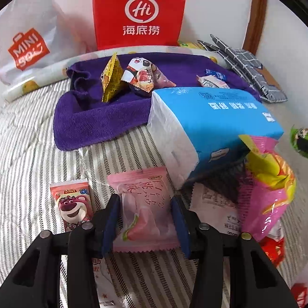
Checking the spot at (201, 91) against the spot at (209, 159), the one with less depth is the spot at (209, 159).
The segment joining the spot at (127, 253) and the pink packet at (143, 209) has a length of 4.1 centimeters.
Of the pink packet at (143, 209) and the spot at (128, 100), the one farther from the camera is the spot at (128, 100).
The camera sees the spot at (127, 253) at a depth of 9.4 centimeters.
